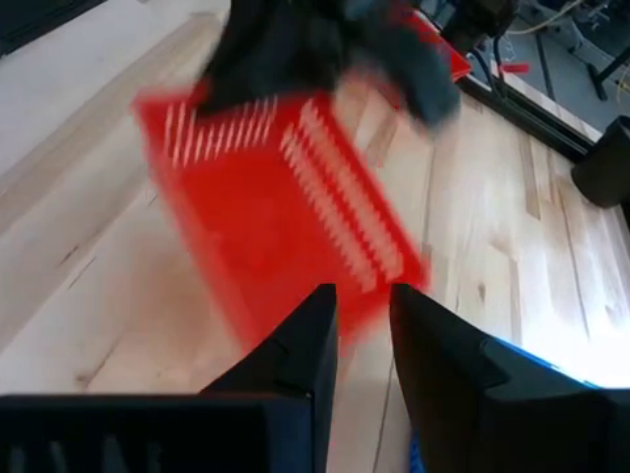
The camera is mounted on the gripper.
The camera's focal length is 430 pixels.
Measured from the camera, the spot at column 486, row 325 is 38.7 centimeters away.
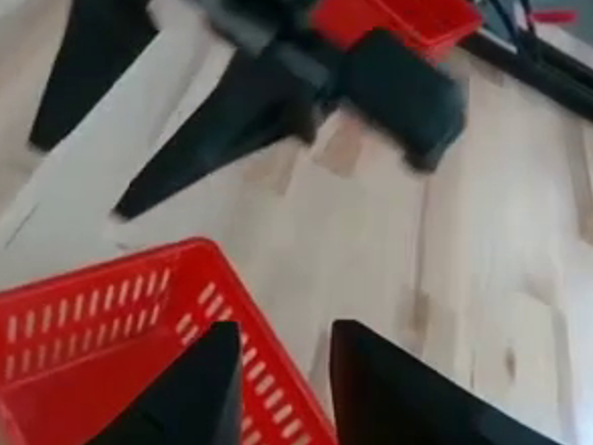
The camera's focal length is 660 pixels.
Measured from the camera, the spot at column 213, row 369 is 8.4 centimeters away.
